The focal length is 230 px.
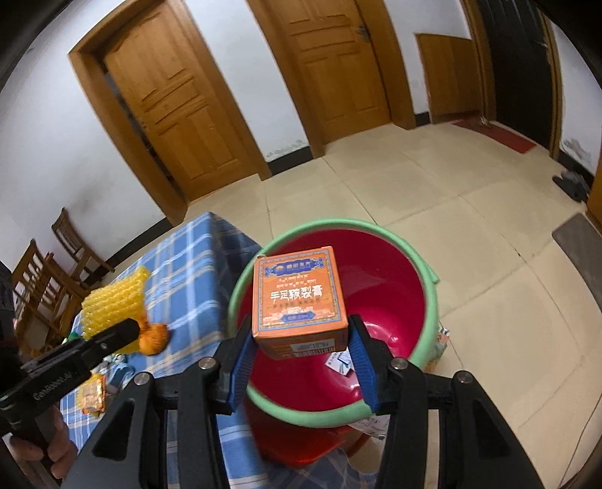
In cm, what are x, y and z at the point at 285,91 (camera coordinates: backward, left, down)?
(-128.8, 11.3, -117.9)

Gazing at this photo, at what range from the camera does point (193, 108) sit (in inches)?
54.68

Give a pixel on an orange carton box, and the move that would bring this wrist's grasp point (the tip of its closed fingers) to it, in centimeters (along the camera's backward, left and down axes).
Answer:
[299,297], offset (2.0, 0.2, -2.0)

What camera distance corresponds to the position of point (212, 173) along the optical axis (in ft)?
6.065

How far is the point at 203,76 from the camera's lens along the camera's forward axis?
117.2cm

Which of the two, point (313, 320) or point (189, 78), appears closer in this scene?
point (313, 320)

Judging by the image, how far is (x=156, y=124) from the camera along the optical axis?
1.426m

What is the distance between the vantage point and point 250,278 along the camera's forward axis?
30.7 cm

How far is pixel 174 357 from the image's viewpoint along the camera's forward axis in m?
0.223

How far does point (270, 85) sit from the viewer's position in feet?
4.044

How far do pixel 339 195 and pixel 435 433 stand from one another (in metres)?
1.210

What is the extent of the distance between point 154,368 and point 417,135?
2.038m

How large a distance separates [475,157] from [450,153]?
18.8cm

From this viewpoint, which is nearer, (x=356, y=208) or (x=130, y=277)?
(x=130, y=277)

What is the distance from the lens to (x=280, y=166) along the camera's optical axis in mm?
1684

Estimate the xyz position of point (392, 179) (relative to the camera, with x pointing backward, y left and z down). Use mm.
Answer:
(-1216, -528, -481)

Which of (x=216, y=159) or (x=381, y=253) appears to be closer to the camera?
(x=381, y=253)

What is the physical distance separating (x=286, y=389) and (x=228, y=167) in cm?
192.5
